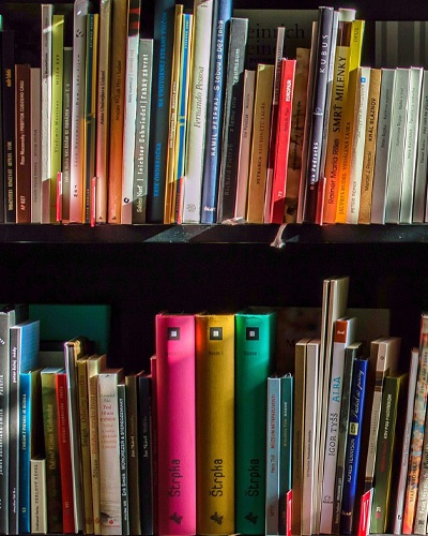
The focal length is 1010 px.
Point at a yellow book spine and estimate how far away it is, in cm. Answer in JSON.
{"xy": [260, 143], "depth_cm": 113.2}
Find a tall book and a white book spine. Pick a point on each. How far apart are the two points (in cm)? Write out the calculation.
Tall book: at (232, 118), depth: about 113.6 cm
White book spine: at (47, 105), depth: about 114.2 cm
Difference in the image plane: about 21.0 cm
Depth difference = 114.2 - 113.6 = 0.6 cm
Total distance = sqrt(difference in the image plane^2 + depth difference^2) = sqrt(21.0^2 + 0.6^2) = 21.0 cm
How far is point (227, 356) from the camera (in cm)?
114.7
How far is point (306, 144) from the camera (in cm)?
112.0
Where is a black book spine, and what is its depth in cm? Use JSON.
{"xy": [318, 115], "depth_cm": 111.3}
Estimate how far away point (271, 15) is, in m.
1.24
